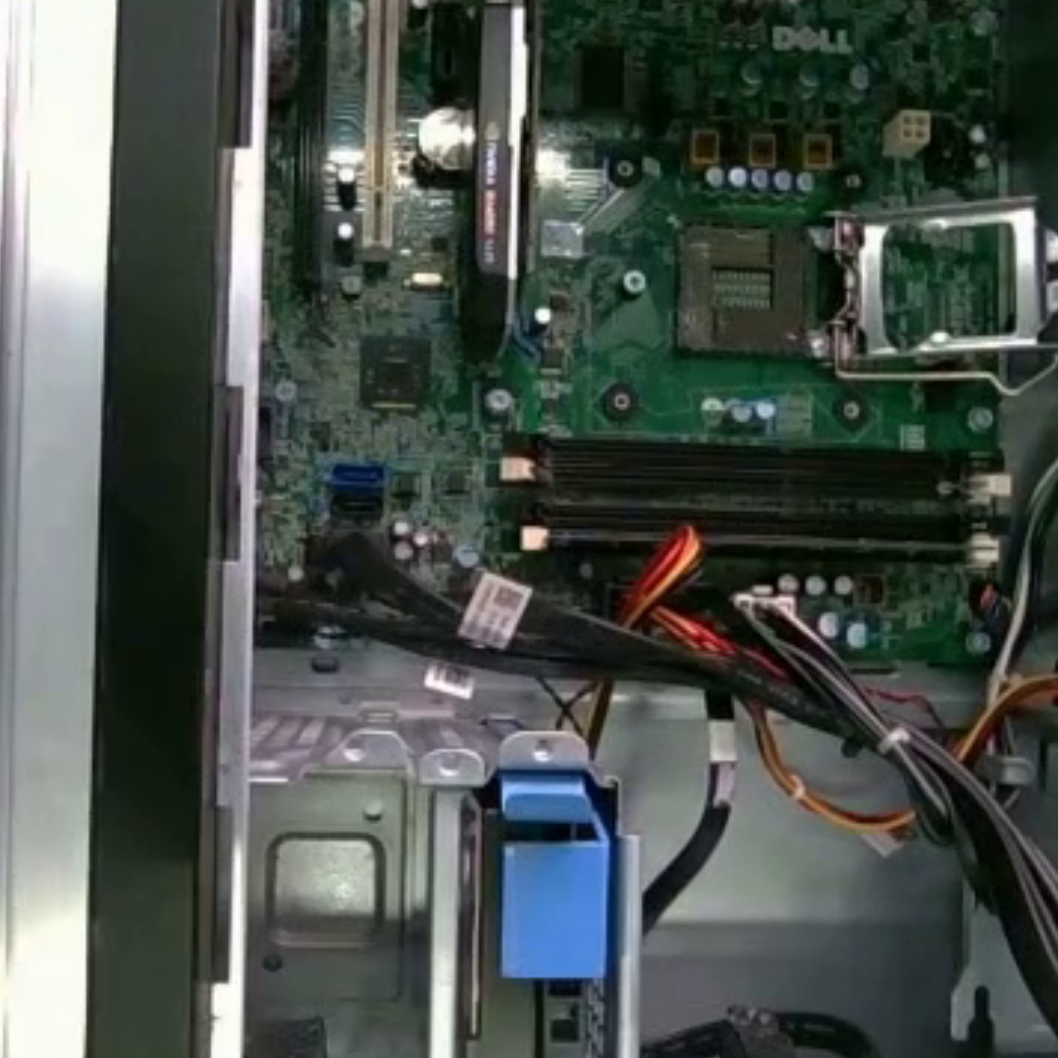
[request] In a 1x2 grid whose cells are indexed by decreasing x, which cell contains the motherboard seen at 756,81, column 0 or column 1?
[reply] Column 0.
[request] With the camera held level facing south, which way from centre lies the motherboard seen at 756,81, east or west?
[reply] West.
